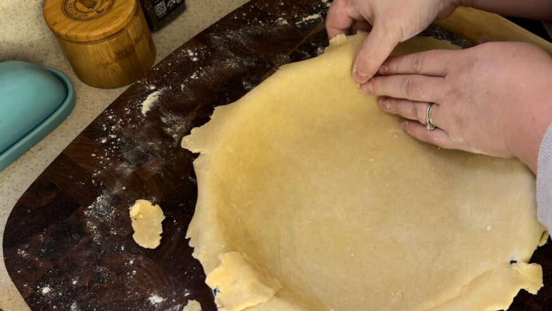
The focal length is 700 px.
the scrap of dough at (146, 223) width, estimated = 2.7 cm
length of the scrap of dough at (146, 223) = 4.2 cm
